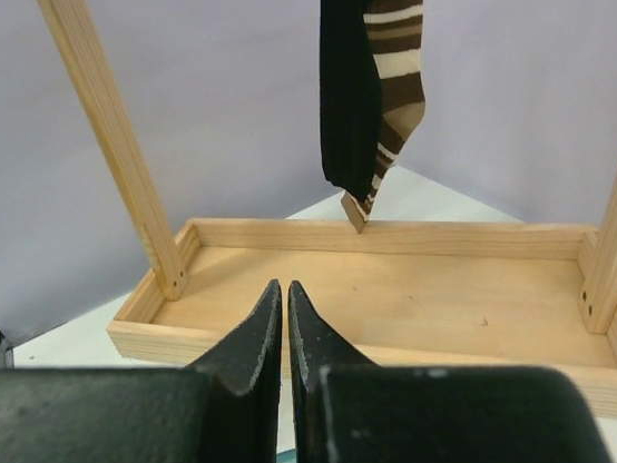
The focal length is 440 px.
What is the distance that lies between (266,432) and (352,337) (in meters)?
0.472

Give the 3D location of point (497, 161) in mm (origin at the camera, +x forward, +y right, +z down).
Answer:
(678, 289, -107)

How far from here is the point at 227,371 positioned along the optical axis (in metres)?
0.076

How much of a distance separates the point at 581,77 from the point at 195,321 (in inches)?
22.27

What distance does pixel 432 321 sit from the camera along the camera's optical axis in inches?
20.38

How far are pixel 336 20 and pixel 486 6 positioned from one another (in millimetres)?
303

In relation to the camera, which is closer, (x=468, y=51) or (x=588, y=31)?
(x=588, y=31)

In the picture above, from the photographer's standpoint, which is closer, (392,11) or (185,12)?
(392,11)

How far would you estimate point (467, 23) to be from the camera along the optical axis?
0.624 m

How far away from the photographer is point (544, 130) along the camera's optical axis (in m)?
0.597

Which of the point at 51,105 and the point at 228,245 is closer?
the point at 51,105

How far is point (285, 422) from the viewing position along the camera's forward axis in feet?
0.307

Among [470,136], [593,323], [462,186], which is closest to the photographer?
[593,323]

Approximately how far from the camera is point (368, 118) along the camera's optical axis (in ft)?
1.445

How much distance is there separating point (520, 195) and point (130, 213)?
0.556 m

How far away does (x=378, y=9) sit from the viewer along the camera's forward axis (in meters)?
0.424

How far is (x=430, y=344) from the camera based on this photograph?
1.609ft

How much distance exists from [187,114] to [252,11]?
0.179 meters

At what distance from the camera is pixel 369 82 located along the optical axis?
0.423 metres

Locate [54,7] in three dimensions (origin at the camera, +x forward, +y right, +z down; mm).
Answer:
(388, -235, -208)

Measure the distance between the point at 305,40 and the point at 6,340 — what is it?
0.652 meters

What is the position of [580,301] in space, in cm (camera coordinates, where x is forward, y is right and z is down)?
(50.1, 30.8, 7.9)

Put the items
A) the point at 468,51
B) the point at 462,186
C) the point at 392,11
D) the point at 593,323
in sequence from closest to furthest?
the point at 392,11 < the point at 593,323 < the point at 468,51 < the point at 462,186
